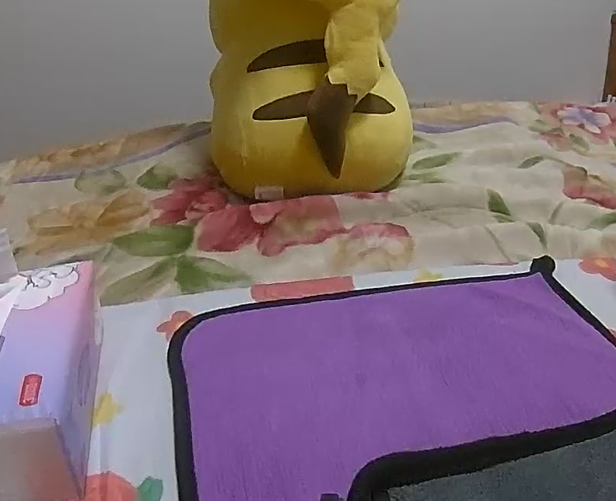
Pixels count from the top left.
1. distance from camera to the point at (x=270, y=421)? A rough figure will do.
~30cm
2. Find which of the point at (x=63, y=66) and the point at (x=163, y=414) lies farther from the camera.
The point at (x=63, y=66)
3. Compute the depth of the point at (x=470, y=403) in camera coordinates. A rough figure will do.
~31cm
